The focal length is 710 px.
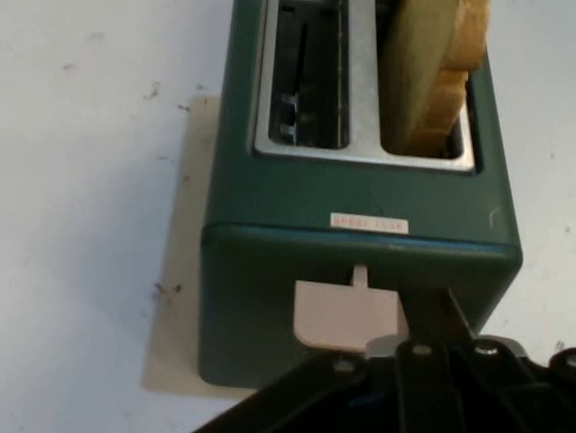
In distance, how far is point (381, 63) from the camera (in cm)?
40.3

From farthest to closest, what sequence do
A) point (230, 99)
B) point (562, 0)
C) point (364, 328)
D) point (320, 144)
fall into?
point (562, 0) > point (320, 144) > point (230, 99) > point (364, 328)

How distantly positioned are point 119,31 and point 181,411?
31.0cm

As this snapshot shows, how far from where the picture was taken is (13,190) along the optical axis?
46.5cm

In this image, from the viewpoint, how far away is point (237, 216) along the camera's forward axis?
27.7 cm

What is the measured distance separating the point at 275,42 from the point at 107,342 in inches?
7.65

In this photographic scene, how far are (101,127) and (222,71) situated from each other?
0.103 metres

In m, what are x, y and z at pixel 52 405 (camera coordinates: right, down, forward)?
(-0.124, 0.100, 0.386)

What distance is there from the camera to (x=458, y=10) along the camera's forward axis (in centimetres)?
28.4

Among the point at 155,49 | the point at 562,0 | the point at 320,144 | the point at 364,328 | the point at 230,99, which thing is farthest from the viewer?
the point at 562,0

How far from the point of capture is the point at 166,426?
1.262ft

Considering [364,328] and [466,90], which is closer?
[364,328]

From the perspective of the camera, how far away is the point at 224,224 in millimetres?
276

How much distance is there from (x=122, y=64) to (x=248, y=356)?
0.279 metres

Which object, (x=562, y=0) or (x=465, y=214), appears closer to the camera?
(x=465, y=214)

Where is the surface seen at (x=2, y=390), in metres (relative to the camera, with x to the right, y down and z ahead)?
(-0.151, 0.093, 0.389)

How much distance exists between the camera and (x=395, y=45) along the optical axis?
37.6cm

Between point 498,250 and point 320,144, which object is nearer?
point 498,250

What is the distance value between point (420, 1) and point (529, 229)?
0.204 m

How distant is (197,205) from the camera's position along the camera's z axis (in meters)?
0.470

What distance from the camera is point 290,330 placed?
12.92 inches

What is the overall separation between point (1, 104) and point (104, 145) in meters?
0.081

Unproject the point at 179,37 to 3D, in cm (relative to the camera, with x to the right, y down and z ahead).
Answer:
(-8.5, -14.1, 56.2)
